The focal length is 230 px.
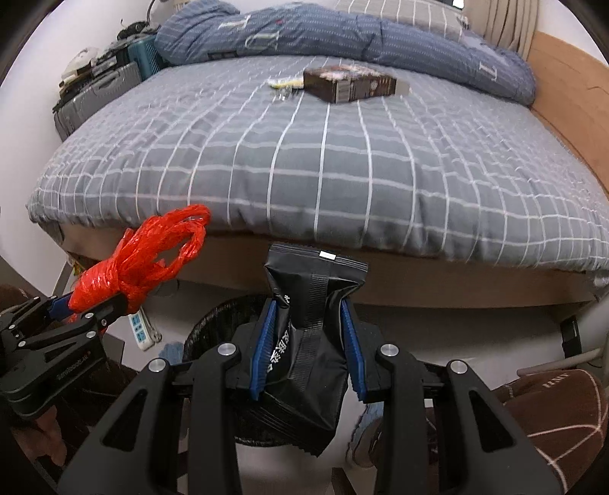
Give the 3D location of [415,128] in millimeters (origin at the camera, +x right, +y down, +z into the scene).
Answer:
(156, -178, 290)

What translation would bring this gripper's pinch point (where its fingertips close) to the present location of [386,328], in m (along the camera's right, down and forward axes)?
(0.218, 0.193, 0.496)

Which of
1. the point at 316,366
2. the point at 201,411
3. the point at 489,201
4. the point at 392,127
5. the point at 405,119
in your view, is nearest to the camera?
the point at 201,411

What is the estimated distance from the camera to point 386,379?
0.064m

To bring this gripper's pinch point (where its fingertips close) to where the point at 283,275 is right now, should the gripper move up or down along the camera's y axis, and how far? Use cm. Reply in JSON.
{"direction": "up", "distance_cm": 2.2}

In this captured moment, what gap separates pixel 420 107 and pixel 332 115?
0.212 metres

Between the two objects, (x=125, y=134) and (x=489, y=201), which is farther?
(x=125, y=134)

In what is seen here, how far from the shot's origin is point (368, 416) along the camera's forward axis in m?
0.461

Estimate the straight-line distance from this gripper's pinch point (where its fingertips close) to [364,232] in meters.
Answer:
0.124

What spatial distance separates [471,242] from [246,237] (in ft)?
0.901

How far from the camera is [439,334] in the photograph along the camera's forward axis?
1.980 ft

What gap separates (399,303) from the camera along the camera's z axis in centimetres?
40.6

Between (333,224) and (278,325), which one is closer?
(278,325)

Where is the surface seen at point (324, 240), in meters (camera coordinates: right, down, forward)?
(0.015, -0.008, 0.247)

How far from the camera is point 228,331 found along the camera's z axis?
43.9 centimetres

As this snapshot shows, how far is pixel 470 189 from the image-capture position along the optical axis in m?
0.224

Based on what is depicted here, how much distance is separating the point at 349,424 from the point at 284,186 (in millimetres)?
593

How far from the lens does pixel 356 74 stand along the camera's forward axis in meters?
0.320

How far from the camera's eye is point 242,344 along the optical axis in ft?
0.264

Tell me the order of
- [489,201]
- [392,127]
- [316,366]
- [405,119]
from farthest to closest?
1. [405,119]
2. [392,127]
3. [489,201]
4. [316,366]

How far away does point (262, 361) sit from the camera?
76mm

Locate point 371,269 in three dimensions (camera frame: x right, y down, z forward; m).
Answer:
(0.085, 0.029, 0.317)

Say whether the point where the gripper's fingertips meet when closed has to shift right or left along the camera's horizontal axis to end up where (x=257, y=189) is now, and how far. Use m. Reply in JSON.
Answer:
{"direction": "left", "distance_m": 0.054}

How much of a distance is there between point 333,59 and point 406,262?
80.2 centimetres

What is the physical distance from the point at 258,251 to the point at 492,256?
1.013 feet

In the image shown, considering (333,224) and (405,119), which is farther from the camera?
(405,119)

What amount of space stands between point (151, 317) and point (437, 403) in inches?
32.66
